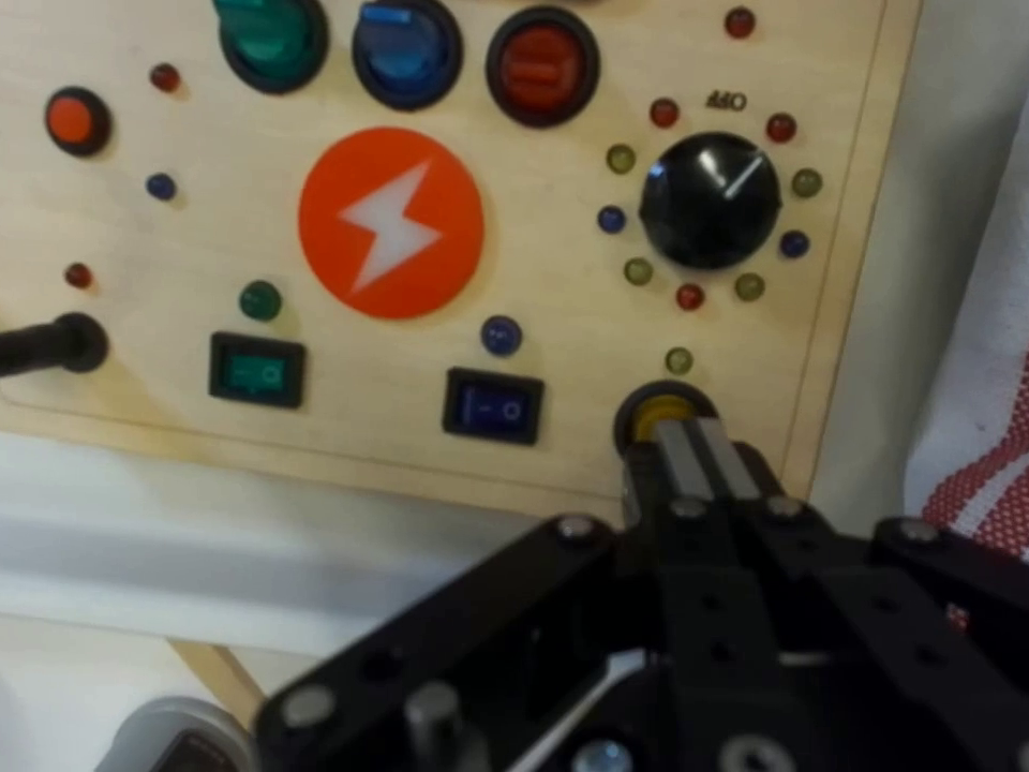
> Tell me how wide the black dial is. Answer in centimetres. Number only.
2.6
> Camera distance of the black dial, in centimetres? Number only.
14.9
